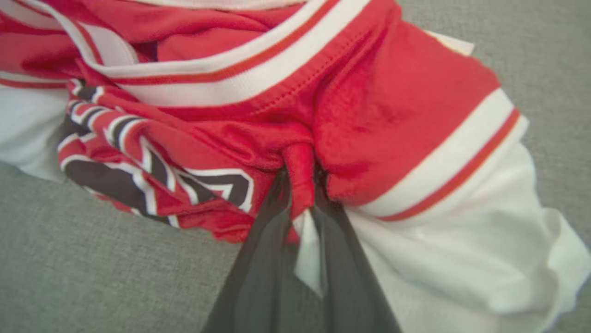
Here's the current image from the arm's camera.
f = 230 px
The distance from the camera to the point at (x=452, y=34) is 12.4 centimeters.
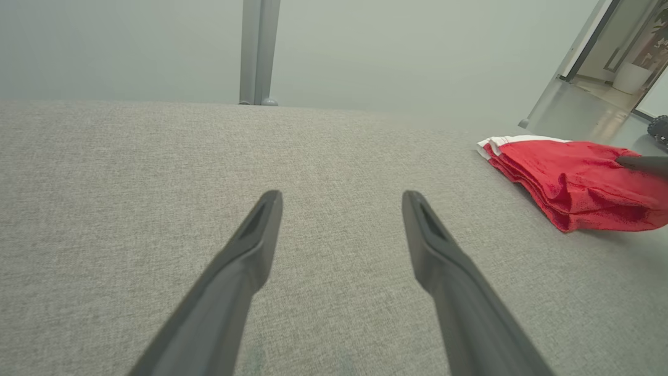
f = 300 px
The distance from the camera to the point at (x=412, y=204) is 10.1 centimeters.
